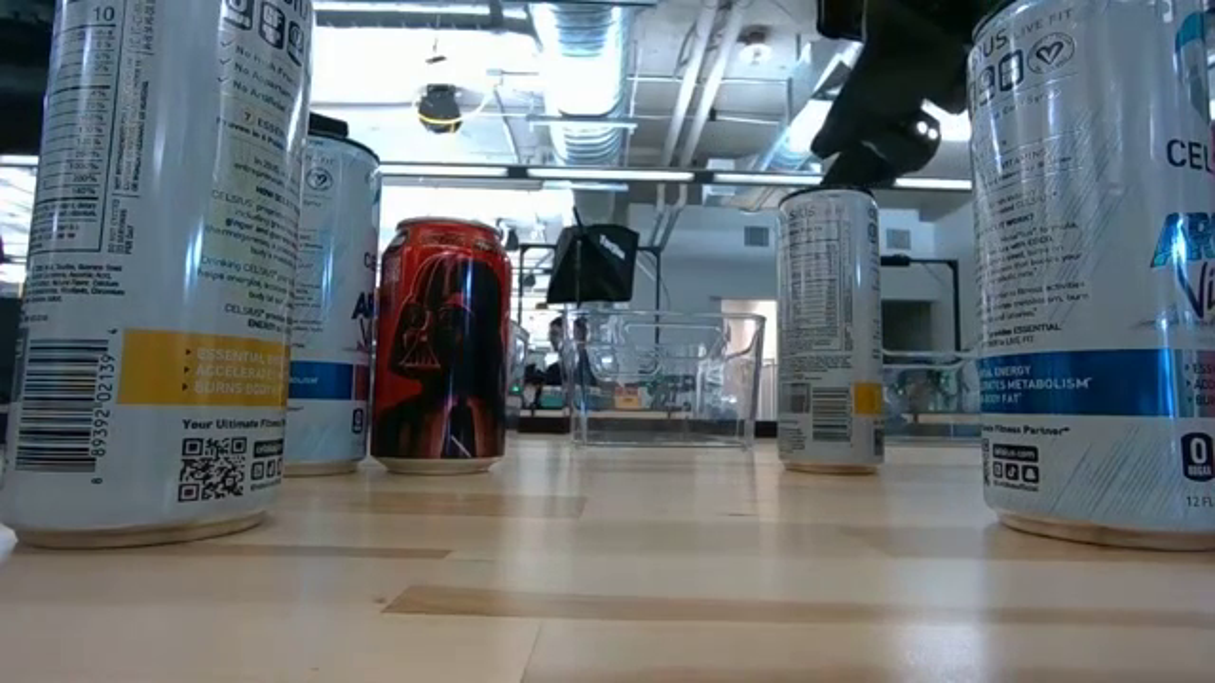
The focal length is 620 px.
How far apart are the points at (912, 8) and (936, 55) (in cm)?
2.6
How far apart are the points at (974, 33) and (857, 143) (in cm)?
12.9
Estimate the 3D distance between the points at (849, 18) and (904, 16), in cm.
9.7
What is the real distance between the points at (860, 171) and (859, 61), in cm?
10.1
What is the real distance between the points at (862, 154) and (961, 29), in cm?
12.2
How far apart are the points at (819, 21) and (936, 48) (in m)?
0.123
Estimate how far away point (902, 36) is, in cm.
31.2
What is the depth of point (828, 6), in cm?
38.4
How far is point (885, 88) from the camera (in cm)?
31.9
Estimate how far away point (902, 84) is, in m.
0.313
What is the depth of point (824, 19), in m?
0.397
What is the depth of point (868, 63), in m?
0.321
